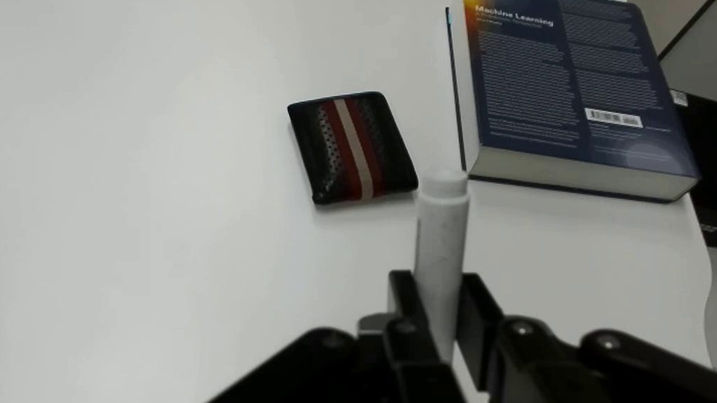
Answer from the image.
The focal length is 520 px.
To close the gap between the dark wallet and the thick blue book by moving only the thick blue book, which way should the arm slide it in the image, right or left? left
Nudging the thick blue book so it sits further from the image's vertical centre line means moving it which way, left or right? right
